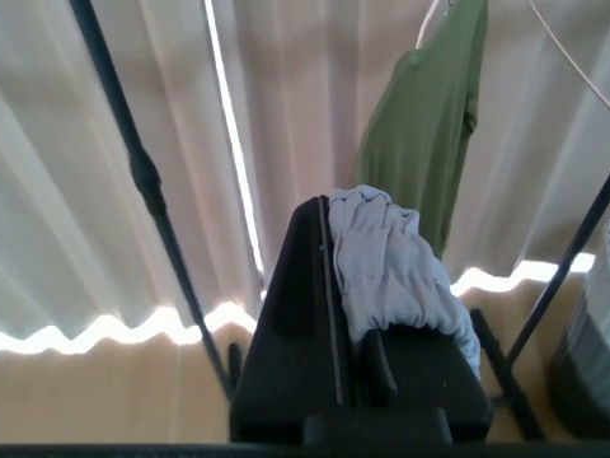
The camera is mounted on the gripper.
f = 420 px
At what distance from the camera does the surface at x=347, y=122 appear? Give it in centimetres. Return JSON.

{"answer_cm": 80}

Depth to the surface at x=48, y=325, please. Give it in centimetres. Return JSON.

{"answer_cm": 115}

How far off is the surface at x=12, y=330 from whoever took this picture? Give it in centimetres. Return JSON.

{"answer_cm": 115}

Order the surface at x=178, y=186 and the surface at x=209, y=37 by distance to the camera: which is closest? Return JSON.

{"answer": "surface at x=209, y=37"}

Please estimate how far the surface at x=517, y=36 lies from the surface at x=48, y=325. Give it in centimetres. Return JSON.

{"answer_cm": 133}

